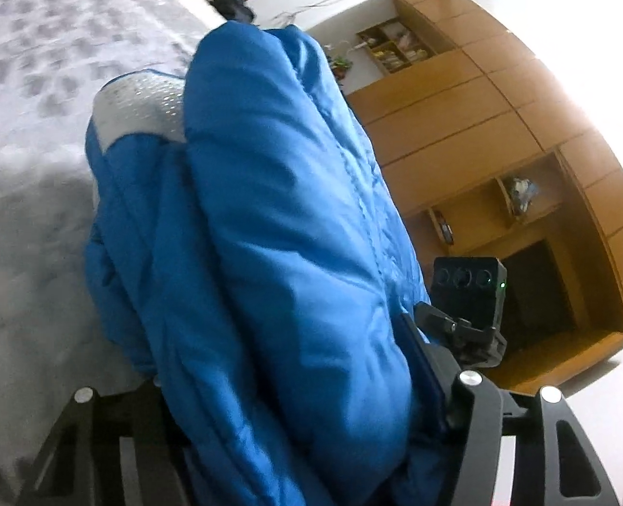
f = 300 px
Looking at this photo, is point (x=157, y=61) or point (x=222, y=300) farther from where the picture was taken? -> Point (x=157, y=61)
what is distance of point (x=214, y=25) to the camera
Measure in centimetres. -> Roughly 41.8cm
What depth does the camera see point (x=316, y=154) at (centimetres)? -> Roughly 7.4cm
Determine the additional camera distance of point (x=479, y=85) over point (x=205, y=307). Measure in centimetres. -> Roughly 155.3cm
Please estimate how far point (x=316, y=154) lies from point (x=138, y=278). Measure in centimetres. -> Roughly 5.9cm
